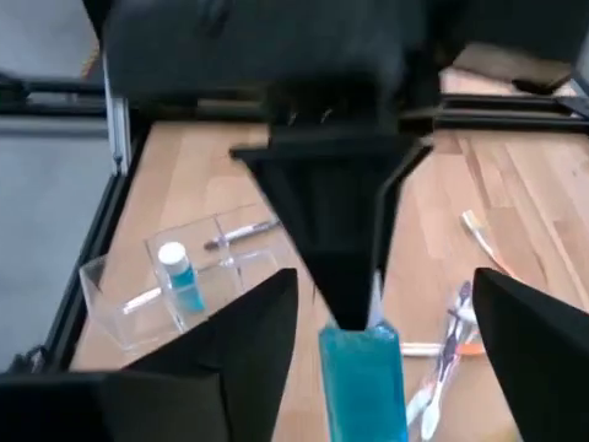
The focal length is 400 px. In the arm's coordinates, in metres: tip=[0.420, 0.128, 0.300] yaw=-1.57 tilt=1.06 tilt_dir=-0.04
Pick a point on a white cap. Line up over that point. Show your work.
White cap: at (173, 258)
Spot straight below the gripper: (367, 368)
Gap right in the picture ≈ -0.154 m
Gap up in the picture ≈ 0.143 m
Picture right, in the arm's axes = (cos(yaw), sin(yaw)) = (cos(-1.57), sin(-1.57)) = (0.001, -1.000)
Picture up, in the arm's axes = (-sin(yaw), cos(yaw)) = (1.000, 0.001)
Move = gap right · picture right + gap up · picture up = -0.154 · (0.001, -1.000) + 0.143 · (1.000, 0.001) = (0.143, 0.154) m
New position = tip + move = (0.420, 0.128) + (0.143, 0.154) = (0.563, 0.282) m
Distance to move = √(0.143² + 0.154²) = 0.210 m
Lined up already (within 0.02 m)? 0.210 ≥ 0.02, so no
